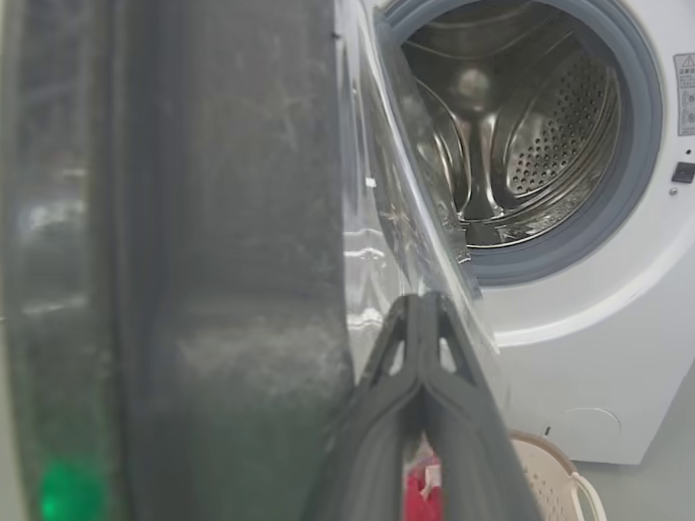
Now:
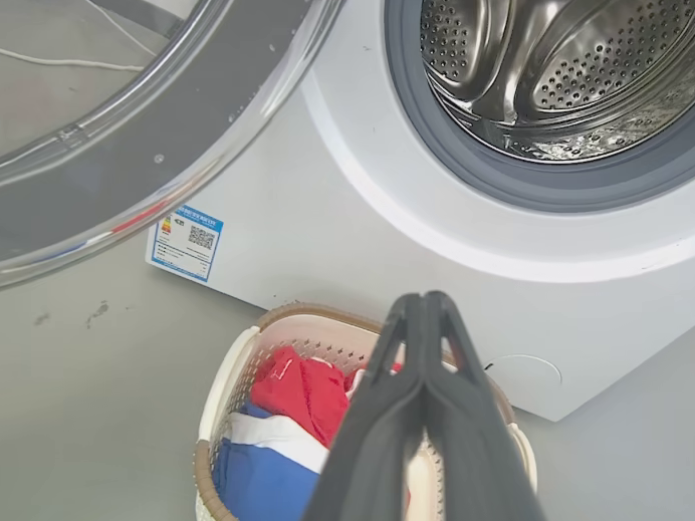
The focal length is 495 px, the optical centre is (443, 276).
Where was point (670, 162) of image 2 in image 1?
[606, 207]
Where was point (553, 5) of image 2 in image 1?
[492, 116]
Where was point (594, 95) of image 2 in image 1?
[558, 167]
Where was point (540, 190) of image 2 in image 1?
[516, 267]
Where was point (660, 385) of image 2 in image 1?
out of view
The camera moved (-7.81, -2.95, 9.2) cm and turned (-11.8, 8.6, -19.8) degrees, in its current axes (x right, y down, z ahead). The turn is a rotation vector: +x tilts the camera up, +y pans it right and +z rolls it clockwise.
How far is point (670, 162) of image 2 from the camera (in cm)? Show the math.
Match in image 1: (606, 207)
Lens distortion: small
Corrected for the turn = (606, 207) rotated by (11.8, -8.6, 19.8) degrees = (564, 154)
Shift in x = 564 - 670 = -106 px
Pixels from centre = 564 - 443 = 121 px
Depth = (focal length * move right - pixels from centre * move ahead) / shift = (495 * (-7.81) - 121 * 9.2) / (-106) = (-3865.95 - 1113.2) / (-106) = -4979.15 / (-106) = 47.0 cm
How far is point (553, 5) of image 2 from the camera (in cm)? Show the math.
Match in image 1: (492, 116)
Lens distortion: small
Corrected for the turn = (492, 116) rotated by (11.8, -8.6, 19.8) degrees = (493, 15)
Shift in x = 493 - 553 = -60 px
Pixels from centre = 493 - 443 = 50 px
Depth = (focal length * move right - pixels from centre * move ahead) / shift = (495 * (-7.81) - 50 * 9.2) / (-60) = (-3865.95 - 460) / (-60) = -4325.95 / (-60) = 72.1 cm
